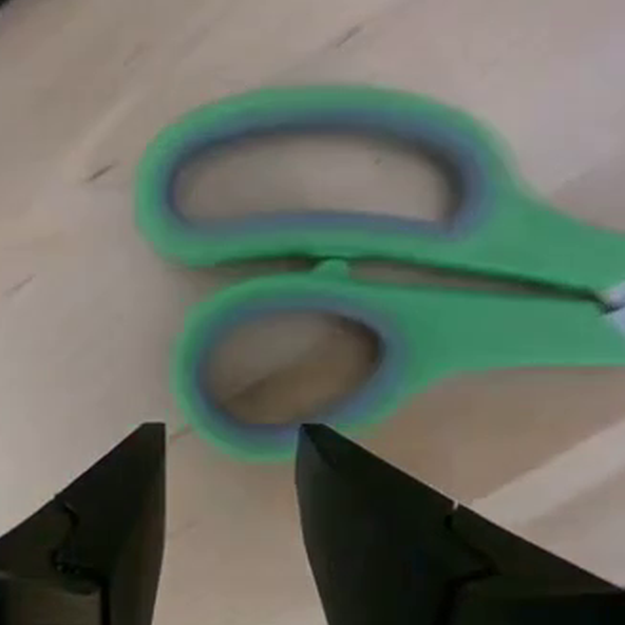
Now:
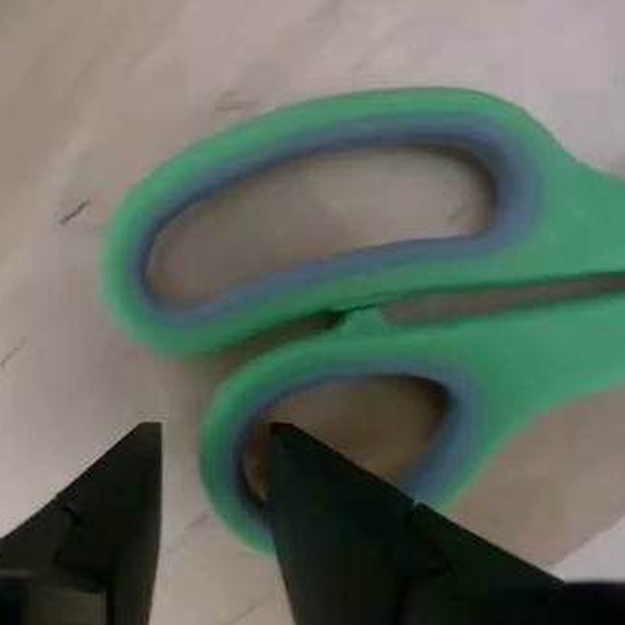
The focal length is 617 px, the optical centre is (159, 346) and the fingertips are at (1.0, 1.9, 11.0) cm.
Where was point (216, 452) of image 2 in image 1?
[195, 365]
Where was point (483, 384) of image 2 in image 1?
[413, 343]
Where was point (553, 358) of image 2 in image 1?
[473, 333]
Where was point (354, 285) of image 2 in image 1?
[334, 238]
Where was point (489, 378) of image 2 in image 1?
[419, 339]
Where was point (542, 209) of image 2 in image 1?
[492, 214]
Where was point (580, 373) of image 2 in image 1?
[491, 350]
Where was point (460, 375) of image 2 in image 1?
[397, 331]
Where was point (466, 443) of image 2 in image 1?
[388, 387]
